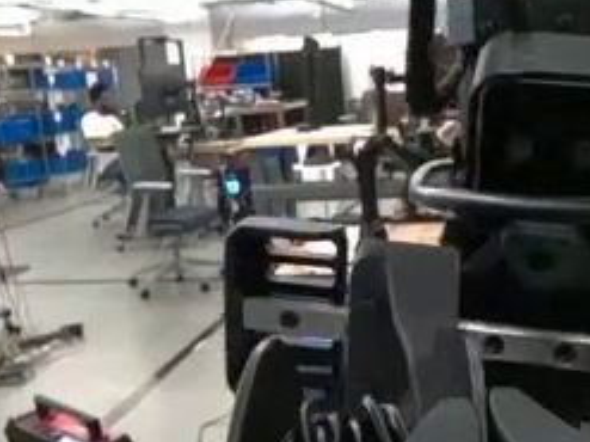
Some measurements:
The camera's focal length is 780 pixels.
(1) What's the straight distance from the spot at (431, 440) over to the spot at (271, 240)?
(a) 6.1 centimetres (b) 13.0 centimetres
Solution: b
(2) Please tell me the depth of the spot at (574, 383) as seen from the camera.
(a) 152.4 centimetres (b) 38.7 centimetres (c) 19.5 centimetres (d) 76.8 centimetres
Solution: c
(3) Which has more distance from the camera: the spot at (216, 366) or the spot at (538, 213)?
(a) the spot at (216, 366) (b) the spot at (538, 213)
Solution: a
(4) What is the distance between the spot at (560, 299) and the spot at (156, 404), measured point to point?
(a) 854.8 centimetres (b) 541.1 centimetres (c) 342.5 centimetres
Solution: c
